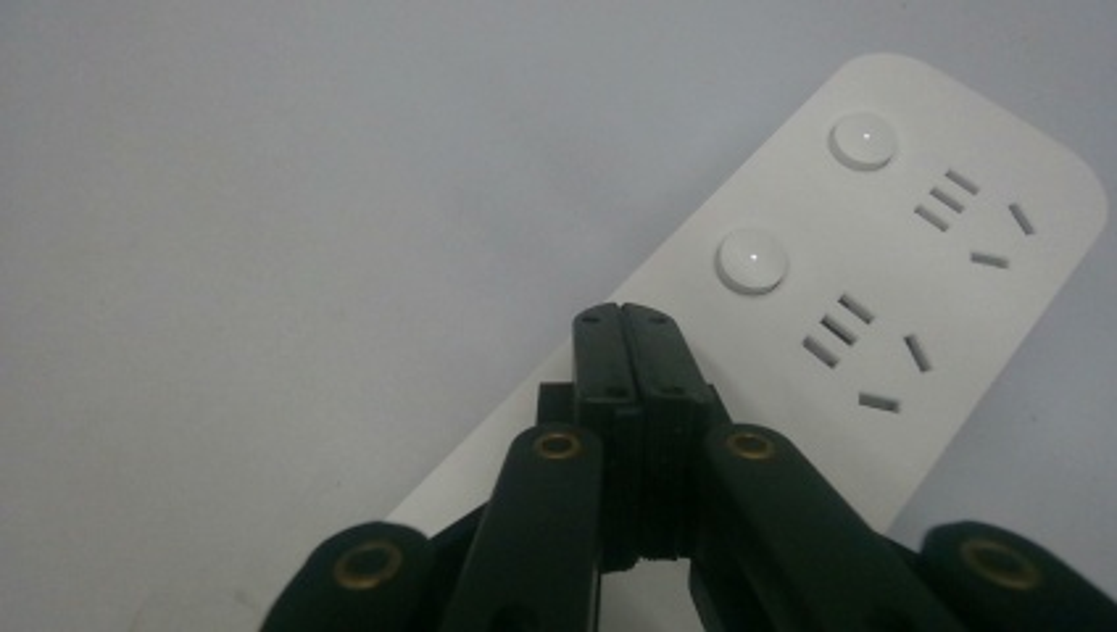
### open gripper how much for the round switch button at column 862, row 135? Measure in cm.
1.4 centimetres, roughly.

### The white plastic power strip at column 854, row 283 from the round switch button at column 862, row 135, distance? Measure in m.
It comes to 0.036 metres.

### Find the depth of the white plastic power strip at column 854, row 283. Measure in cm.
11.7 centimetres, roughly.

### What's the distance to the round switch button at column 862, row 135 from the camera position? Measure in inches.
5.0 inches or so.

